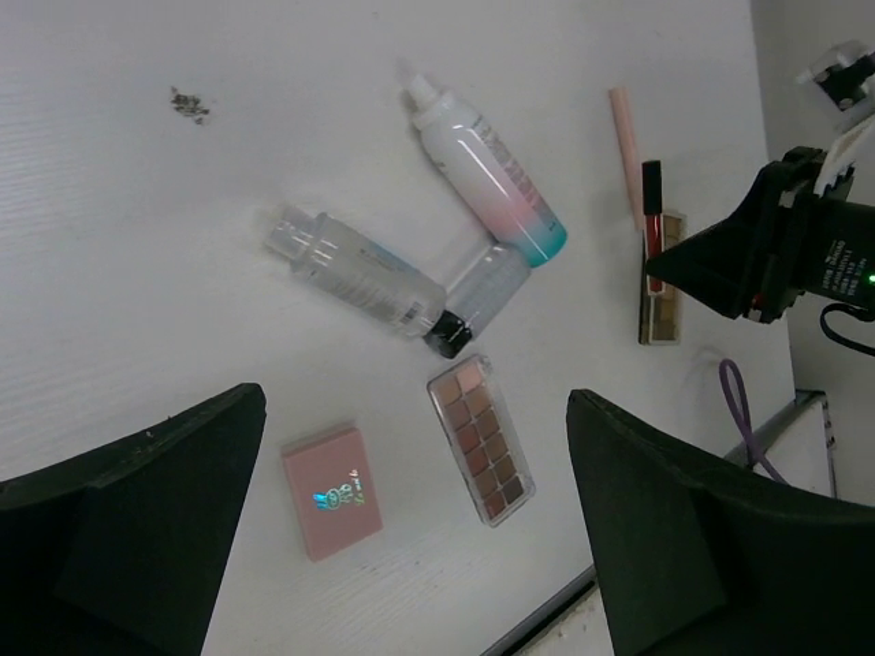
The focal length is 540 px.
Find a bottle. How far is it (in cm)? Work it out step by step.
Location: (460, 142)
Opposite edges: (411, 81), (551, 256)
Apparent size = √((551 − 411)² + (256 − 81)²) = 224 px
Real size ≈ 15.2 cm
Depth = focal length × real size / apparent size = 540 × 15.2 / 224 = 36.6 cm
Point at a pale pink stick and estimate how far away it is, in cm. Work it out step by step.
Location: (618, 94)
Opposite edges: (617, 87), (643, 228)
Apparent size = √((643 − 617)² + (228 − 87)²) = 143 px
Real size ≈ 12.7 cm
Depth = focal length × real size / apparent size = 540 × 12.7 / 143 = 48.0 cm
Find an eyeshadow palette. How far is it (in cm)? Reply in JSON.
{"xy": [466, 397], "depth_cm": 39.9}
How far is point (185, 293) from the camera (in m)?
0.296
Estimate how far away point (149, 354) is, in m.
0.288
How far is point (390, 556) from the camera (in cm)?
37.6
